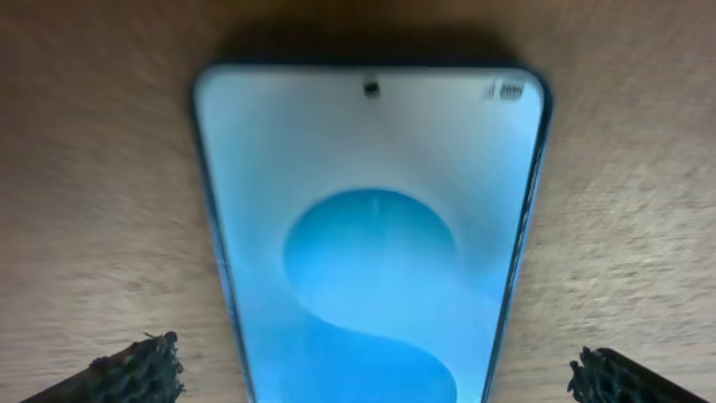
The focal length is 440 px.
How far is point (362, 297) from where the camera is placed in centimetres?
11.7

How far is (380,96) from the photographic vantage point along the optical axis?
0.090 metres

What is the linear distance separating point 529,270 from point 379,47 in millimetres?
74

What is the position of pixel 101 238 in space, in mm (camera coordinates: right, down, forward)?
(-68, 10, 120)

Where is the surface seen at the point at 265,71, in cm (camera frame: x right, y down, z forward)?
(-1.8, -2.6, 8.9)

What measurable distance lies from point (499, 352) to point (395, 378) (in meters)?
0.035

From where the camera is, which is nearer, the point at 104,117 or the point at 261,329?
the point at 104,117

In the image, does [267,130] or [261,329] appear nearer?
[267,130]

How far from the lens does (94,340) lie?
13.8 cm

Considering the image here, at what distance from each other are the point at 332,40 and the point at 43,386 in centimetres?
14.8

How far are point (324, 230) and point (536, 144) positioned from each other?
0.055 m

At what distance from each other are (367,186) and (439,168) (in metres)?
0.017

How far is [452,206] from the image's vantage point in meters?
0.103

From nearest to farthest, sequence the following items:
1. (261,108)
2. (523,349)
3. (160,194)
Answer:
1. (261,108)
2. (160,194)
3. (523,349)

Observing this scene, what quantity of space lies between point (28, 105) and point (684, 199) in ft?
0.532

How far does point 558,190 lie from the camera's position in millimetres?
110

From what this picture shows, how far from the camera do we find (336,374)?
134 mm

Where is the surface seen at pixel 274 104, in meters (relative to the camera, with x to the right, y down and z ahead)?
(-0.017, -0.020, 0.092)

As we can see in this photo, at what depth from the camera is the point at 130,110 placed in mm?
103

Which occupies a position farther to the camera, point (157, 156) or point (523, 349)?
point (523, 349)

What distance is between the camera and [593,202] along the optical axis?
0.111m

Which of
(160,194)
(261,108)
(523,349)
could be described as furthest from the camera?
(523,349)

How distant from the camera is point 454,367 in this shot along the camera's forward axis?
0.437ft
